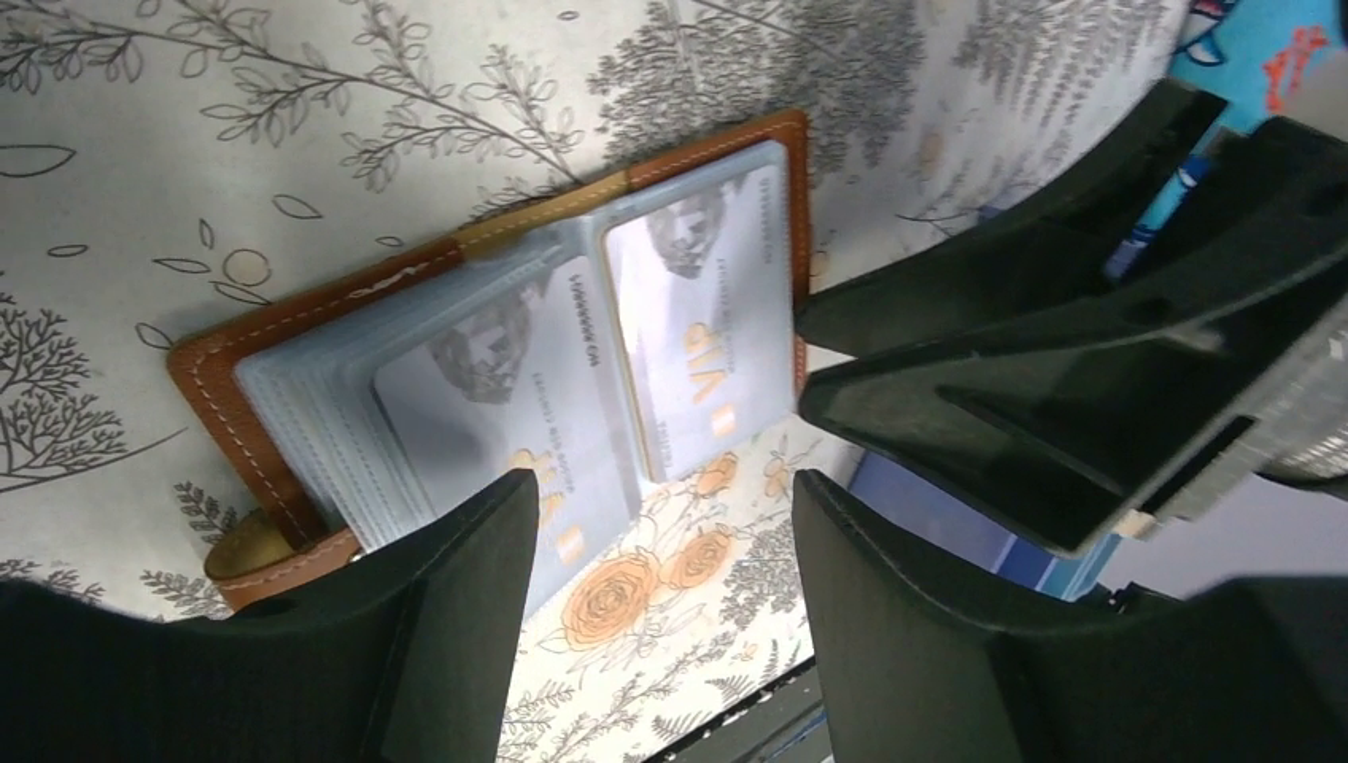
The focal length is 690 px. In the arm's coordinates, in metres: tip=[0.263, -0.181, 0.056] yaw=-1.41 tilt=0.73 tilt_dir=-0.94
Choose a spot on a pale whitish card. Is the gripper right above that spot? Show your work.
Pale whitish card: at (700, 255)
Spot straight below the gripper: (593, 414)
Error right in the image: about 0.038 m
Error up in the image: about 0.030 m
Image right, in the arm's axes = (cos(yaw), sin(yaw)) = (cos(-1.41), sin(-1.41)) = (0.160, -0.987)
Image up, in the arm's axes = (-sin(yaw), cos(yaw)) = (0.987, 0.160)
Move = error right * image right + error up * image up = 0.038 * (0.160, -0.987) + 0.030 * (0.987, 0.160) = (0.036, -0.033) m
New position = tip + move = (0.263, -0.181) + (0.036, -0.033) = (0.299, -0.214) m
Distance to move = sqrt(0.036^2 + (-0.033)^2) = 0.049 m
Lined up (within 0.02 m)? 0.049 >= 0.02, so no
